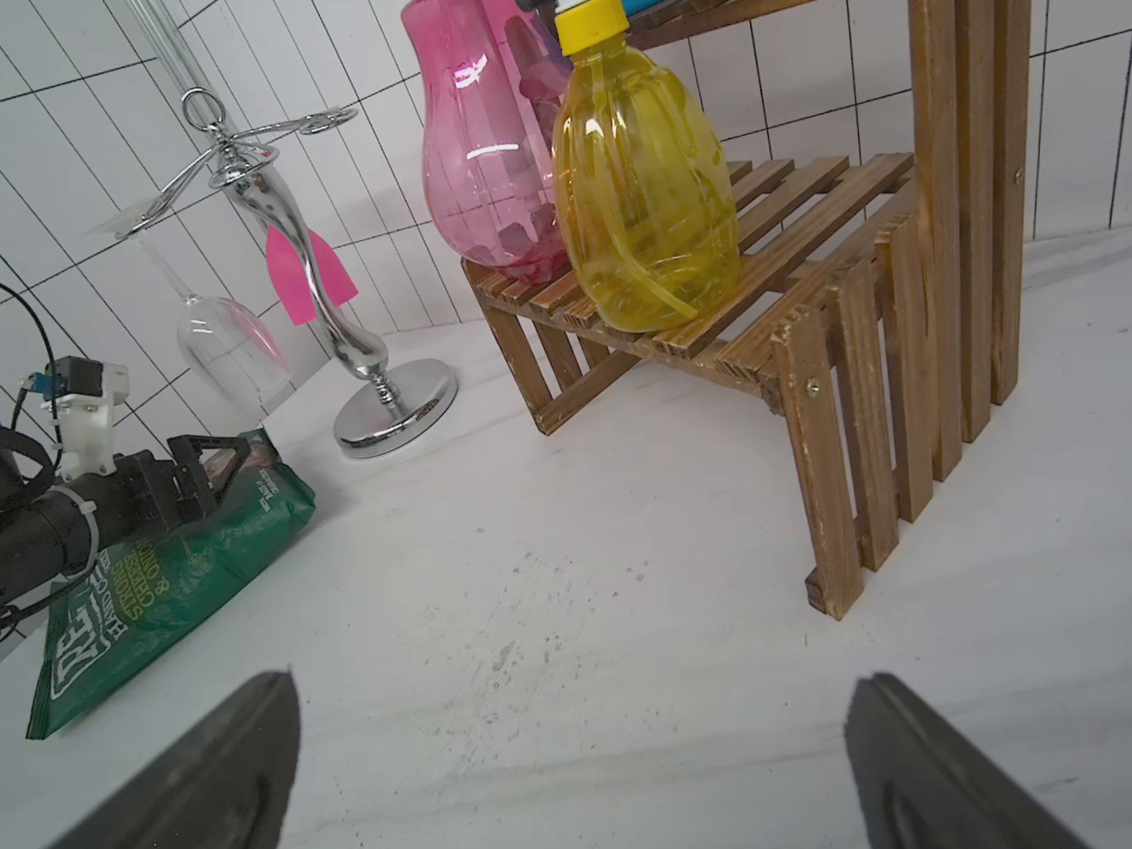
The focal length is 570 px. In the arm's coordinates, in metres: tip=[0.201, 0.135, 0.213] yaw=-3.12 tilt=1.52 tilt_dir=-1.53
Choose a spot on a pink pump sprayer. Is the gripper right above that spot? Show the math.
Pink pump sprayer: pixel (480, 132)
Where the gripper would land: below the image
Offset right in the image ≈ -0.045 m
Offset up in the image ≈ 0.322 m
Image right, in the arm's axes = (cos(yaw), sin(yaw)) = (cos(-3.12), sin(-3.12)) = (-1.000, -0.022)
Image up, in the arm's axes = (-sin(yaw), cos(yaw)) = (0.022, -1.000)
Move = offset right × image right + offset up × image up = -0.045 × (-1.000, -0.022) + 0.322 × (0.022, -1.000) = (0.052, -0.321) m
New position = tip + move = (0.201, 0.135) + (0.052, -0.321) = (0.253, -0.186) m
Length of the move = √(0.052² + (-0.321)²) = 0.325 m
Lined up (within 0.02 m)? 0.325 ≥ 0.02, so no
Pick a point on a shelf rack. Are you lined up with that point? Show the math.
Shelf rack: pixel (938, 132)
Where the gripper would land: below the image
Offset right in the image ≈ 0.165 m
Offset up in the image ≈ 0.206 m
Image right, in the arm's axes = (cos(yaw), sin(yaw)) = (cos(-3.12), sin(-3.12)) = (-1.000, -0.022)
Image up, in the arm's axes = (-sin(yaw), cos(yaw)) = (0.022, -1.000)
Move = offset right × image right + offset up × image up = 0.165 × (-1.000, -0.022) + 0.206 × (0.022, -1.000) = (-0.160, -0.210) m
New position = tip + move = (0.201, 0.135) + (-0.160, -0.210) = (0.041, -0.075) m
Length of the move = √((-0.160)² + (-0.210)²) = 0.264 m
Lined up (within 0.02 m)? 0.264 ≥ 0.02, so no
